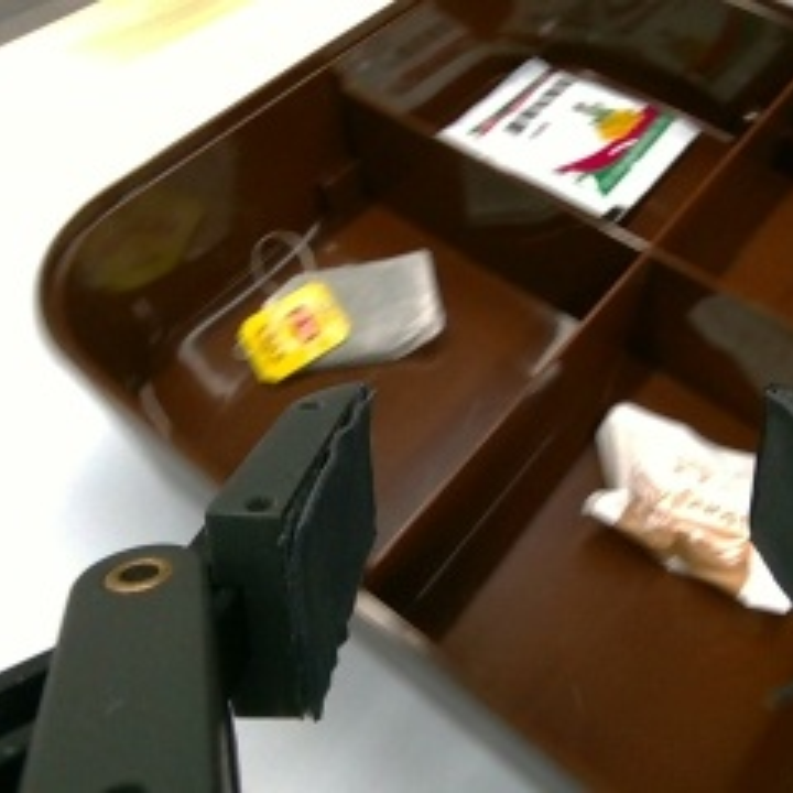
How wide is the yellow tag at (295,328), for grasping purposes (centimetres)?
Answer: 3.3 centimetres
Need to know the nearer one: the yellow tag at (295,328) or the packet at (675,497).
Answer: The packet
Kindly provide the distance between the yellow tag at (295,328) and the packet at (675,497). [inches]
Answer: 5.2 inches
